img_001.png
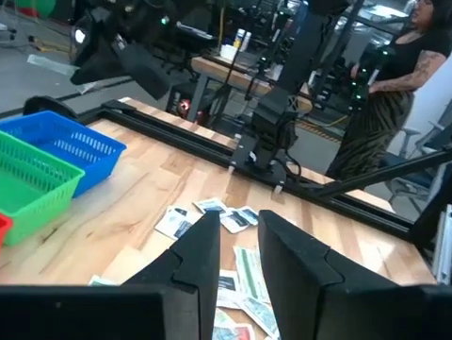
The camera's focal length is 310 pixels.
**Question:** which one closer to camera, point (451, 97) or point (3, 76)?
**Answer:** Pretty sure it's point (3, 76).

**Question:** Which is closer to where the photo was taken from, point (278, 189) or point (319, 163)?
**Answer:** point (278, 189)

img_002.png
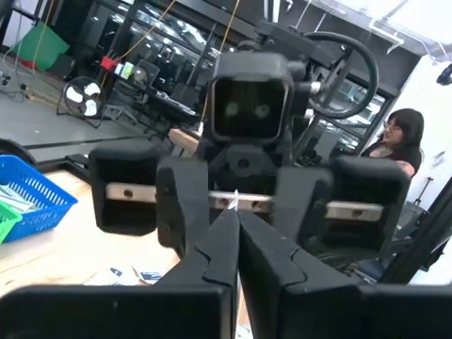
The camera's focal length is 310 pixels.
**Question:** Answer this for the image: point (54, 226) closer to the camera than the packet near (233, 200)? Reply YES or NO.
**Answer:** NO

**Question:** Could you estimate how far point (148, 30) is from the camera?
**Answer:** Depth: 471 centimeters.

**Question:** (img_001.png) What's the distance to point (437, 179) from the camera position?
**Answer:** I'd say 220 centimeters.

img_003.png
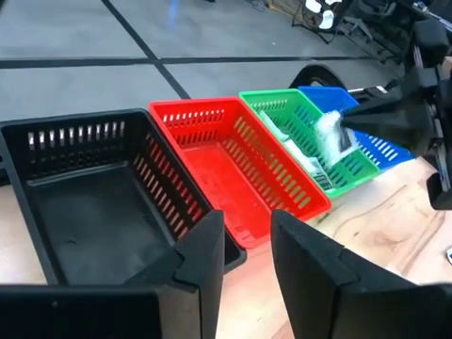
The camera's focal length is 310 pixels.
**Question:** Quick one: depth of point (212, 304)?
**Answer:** Estimated at 7 centimeters.

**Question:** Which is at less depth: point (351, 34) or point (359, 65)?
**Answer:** Point (359, 65) is closer.

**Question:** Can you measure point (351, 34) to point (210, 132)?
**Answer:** Roughly 524 centimeters in a straight line.

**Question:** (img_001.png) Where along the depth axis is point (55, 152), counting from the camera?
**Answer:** 48 centimeters or so.

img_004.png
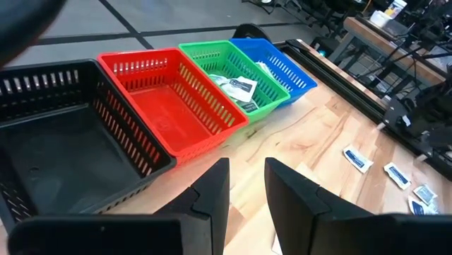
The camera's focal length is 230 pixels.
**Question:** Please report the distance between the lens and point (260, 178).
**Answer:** Maybe 30 centimeters.

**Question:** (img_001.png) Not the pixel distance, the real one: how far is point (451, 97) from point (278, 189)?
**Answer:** Looks like 406 centimeters.

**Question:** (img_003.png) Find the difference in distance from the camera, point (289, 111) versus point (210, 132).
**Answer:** Something like 8 centimeters.

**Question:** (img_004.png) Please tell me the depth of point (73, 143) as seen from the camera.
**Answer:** Estimated at 23 centimeters.

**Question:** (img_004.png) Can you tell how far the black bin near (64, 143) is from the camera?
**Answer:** 22 centimeters.

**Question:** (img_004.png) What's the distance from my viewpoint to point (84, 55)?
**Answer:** I'd say 157 centimeters.

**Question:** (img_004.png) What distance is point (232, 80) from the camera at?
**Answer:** The depth is 37 centimeters.

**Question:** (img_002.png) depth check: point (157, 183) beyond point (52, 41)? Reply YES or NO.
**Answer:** NO

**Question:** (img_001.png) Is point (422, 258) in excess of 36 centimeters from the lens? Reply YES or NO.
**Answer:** YES

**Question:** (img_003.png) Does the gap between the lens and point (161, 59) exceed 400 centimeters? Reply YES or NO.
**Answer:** NO

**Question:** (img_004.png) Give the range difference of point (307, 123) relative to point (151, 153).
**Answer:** It's 22 centimeters farther away.

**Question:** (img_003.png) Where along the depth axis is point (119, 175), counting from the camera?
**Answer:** I'd estimate 27 centimeters.

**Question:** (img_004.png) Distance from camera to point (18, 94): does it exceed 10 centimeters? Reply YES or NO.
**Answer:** YES

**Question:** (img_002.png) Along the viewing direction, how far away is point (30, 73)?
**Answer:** About 487 centimeters.

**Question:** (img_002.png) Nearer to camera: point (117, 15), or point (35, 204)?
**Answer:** Point (35, 204) is closer to the camera.

